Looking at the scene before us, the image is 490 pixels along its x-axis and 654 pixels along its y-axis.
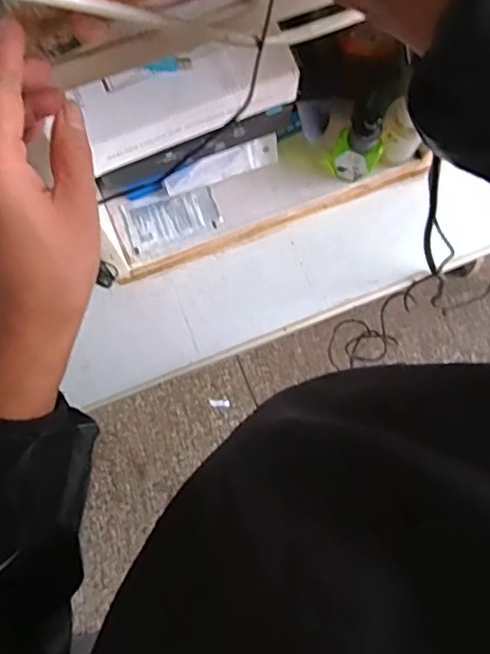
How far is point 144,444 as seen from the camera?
1.352 m

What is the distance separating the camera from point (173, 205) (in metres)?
0.653

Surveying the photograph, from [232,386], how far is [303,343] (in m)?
0.194

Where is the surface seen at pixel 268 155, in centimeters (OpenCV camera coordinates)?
(2.6, -18.9, 65.3)

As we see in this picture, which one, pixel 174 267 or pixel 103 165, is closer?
pixel 103 165

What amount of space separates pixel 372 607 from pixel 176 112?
43.8 centimetres

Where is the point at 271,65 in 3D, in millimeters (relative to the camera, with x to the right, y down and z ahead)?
(23, -228, 514)

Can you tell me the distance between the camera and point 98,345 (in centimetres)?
64.7

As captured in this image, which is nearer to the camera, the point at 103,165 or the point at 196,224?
the point at 103,165

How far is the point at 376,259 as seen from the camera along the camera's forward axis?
66.8 centimetres

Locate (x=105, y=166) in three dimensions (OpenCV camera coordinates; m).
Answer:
(-0.122, -0.141, 0.522)

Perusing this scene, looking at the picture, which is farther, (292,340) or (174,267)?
(292,340)

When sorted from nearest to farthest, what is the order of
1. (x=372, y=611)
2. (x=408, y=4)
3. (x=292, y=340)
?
(x=372, y=611) < (x=408, y=4) < (x=292, y=340)

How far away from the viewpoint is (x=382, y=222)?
67.2 centimetres

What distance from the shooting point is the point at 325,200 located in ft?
2.215

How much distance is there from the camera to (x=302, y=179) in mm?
673

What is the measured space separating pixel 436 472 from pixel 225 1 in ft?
0.844

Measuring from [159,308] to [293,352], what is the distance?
0.763 meters

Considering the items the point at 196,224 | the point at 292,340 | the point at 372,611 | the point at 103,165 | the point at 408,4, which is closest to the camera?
the point at 372,611

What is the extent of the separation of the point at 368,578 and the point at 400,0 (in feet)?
0.723

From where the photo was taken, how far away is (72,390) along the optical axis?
629 millimetres

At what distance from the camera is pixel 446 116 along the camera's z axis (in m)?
0.242

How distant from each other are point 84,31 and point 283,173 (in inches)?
16.39
